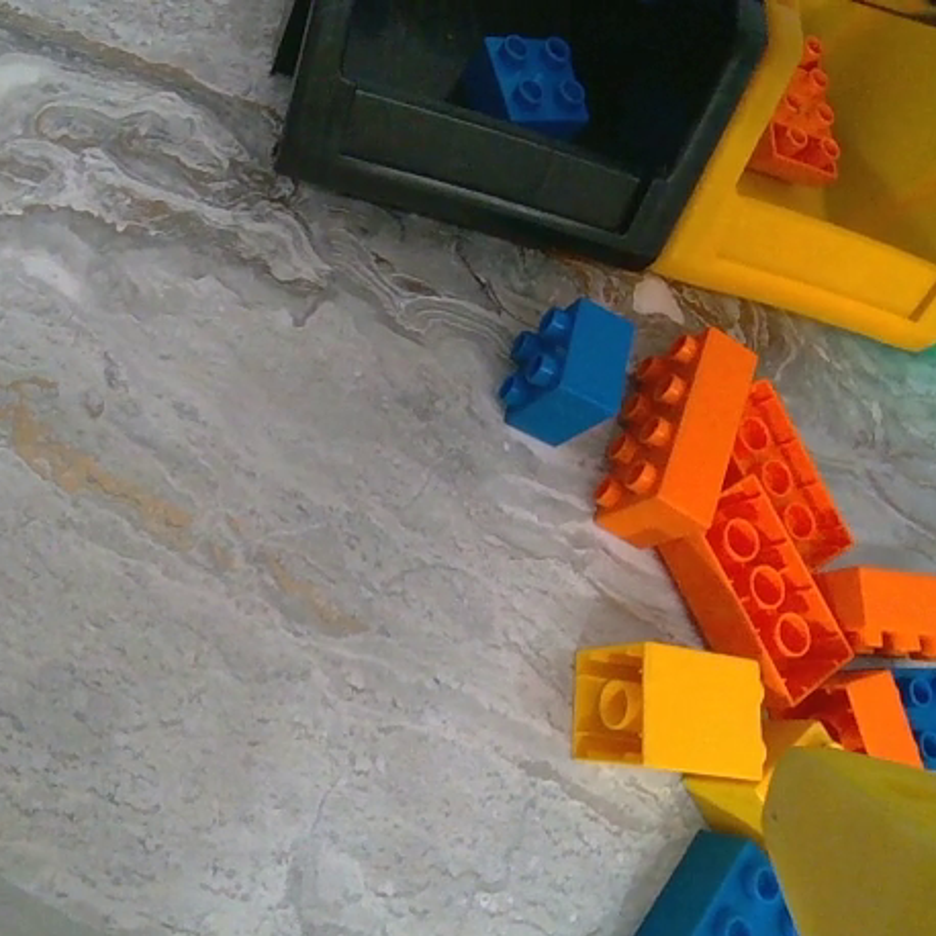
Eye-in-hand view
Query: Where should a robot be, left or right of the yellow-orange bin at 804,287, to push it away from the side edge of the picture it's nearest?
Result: right
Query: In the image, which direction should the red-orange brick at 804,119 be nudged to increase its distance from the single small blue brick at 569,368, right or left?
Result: right
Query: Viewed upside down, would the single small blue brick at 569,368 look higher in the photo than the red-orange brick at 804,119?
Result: yes
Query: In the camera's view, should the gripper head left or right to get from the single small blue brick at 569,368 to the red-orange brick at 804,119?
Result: right
